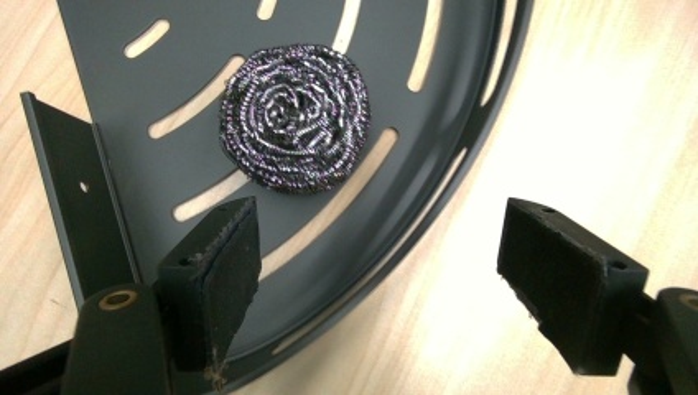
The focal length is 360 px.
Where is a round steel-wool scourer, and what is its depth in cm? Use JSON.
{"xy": [293, 107], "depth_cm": 12.8}
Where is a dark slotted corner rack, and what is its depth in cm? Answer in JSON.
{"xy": [122, 176], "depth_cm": 16.5}
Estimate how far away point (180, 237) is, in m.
0.16
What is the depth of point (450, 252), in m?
0.17
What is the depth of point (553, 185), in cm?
17.0
